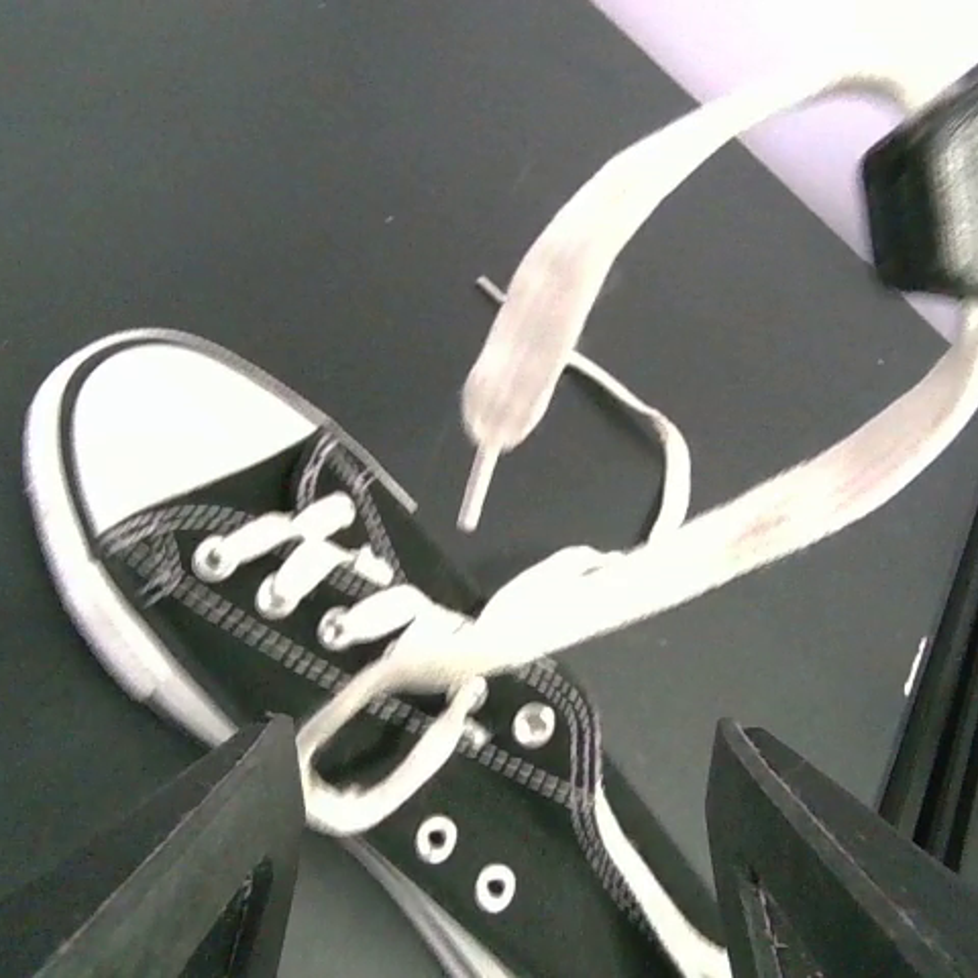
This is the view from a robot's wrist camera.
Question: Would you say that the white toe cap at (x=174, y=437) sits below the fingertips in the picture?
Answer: no

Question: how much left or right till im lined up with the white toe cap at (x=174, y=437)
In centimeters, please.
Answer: left 8.4 centimetres

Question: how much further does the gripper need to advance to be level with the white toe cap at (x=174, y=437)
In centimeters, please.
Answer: 11.5 centimetres

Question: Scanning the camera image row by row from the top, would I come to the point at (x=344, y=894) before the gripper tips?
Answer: no

